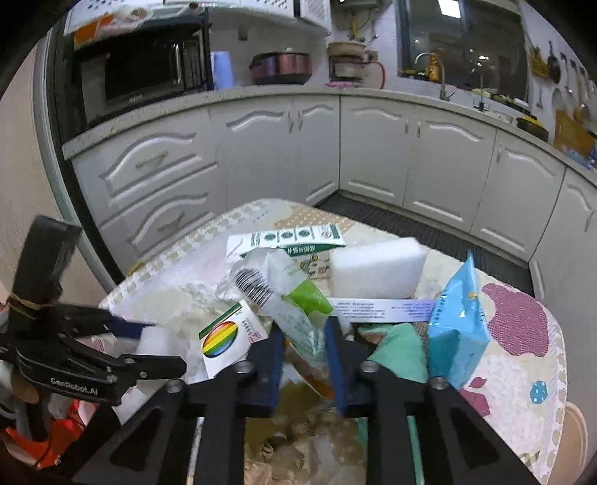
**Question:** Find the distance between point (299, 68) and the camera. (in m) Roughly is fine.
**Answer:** 0.85

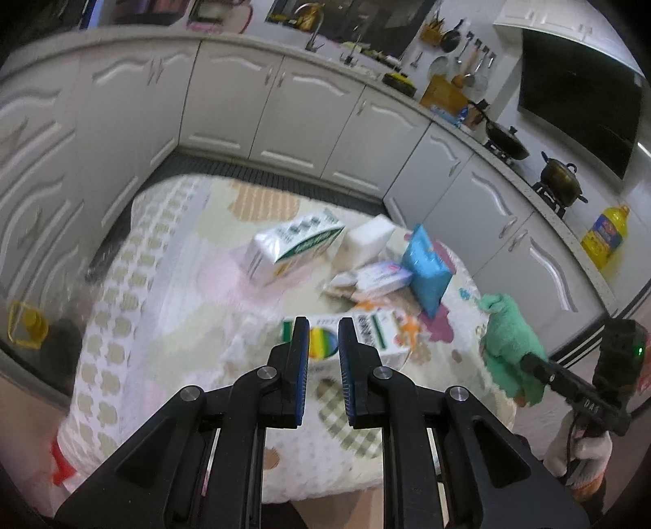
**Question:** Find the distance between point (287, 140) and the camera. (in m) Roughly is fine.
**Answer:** 1.30

